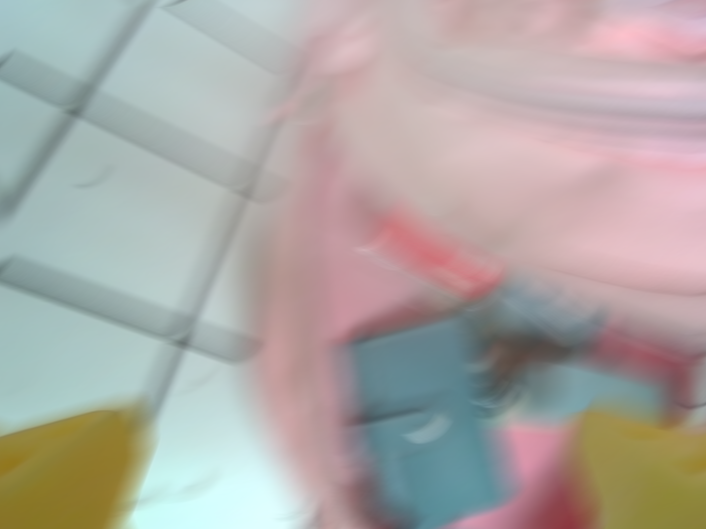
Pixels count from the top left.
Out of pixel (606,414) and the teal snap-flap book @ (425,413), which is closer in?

pixel (606,414)

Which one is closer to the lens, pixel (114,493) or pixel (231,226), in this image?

pixel (114,493)

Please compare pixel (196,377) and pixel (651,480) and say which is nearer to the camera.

pixel (651,480)

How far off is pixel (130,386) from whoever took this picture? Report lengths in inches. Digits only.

8.5

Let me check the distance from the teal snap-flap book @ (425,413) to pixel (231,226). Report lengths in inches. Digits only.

6.1

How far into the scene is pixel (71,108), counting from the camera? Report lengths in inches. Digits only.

9.4

